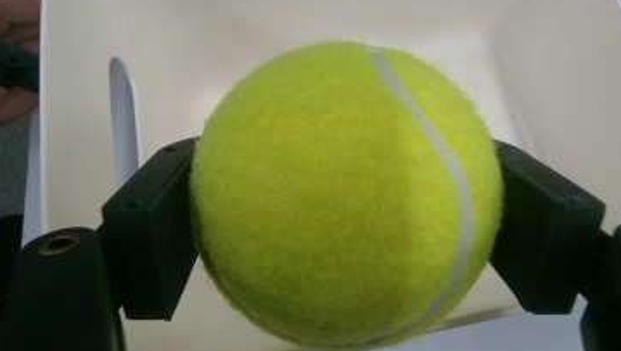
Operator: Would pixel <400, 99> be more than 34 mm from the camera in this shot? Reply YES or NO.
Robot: YES.
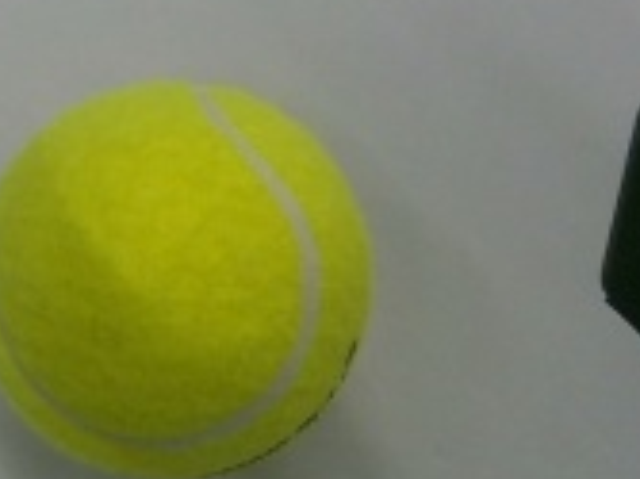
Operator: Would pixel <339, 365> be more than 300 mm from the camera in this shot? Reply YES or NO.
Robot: NO.
